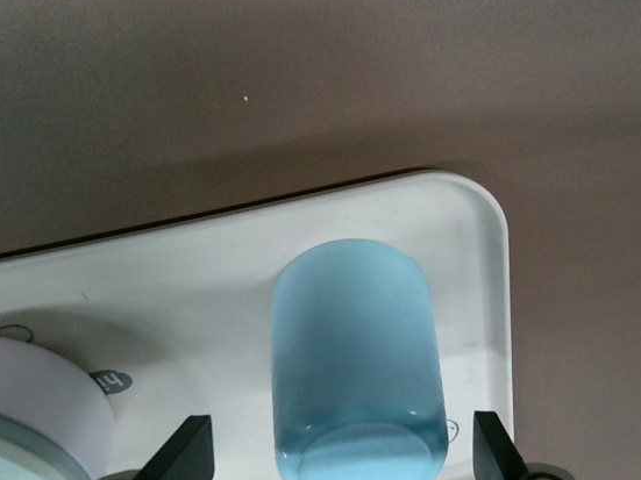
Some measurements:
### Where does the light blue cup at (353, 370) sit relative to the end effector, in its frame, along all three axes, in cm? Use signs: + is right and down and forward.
0.4, -2.7, -2.1

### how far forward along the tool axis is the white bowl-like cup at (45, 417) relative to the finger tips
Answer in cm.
1.1

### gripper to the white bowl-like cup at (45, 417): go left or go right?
left

